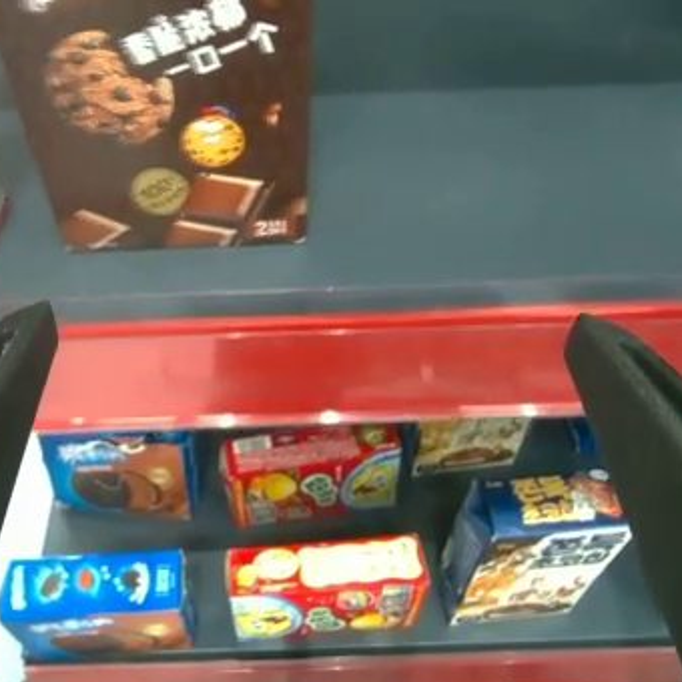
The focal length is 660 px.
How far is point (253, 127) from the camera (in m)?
0.204
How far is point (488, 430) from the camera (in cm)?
55.7
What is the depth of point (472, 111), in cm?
29.2
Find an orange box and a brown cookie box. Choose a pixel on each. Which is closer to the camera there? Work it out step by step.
Orange box: at (327, 584), depth ≈ 45.6 cm
Brown cookie box: at (145, 193), depth ≈ 22.0 cm
Depths: 22.0 < 45.6
Closer to the camera: brown cookie box
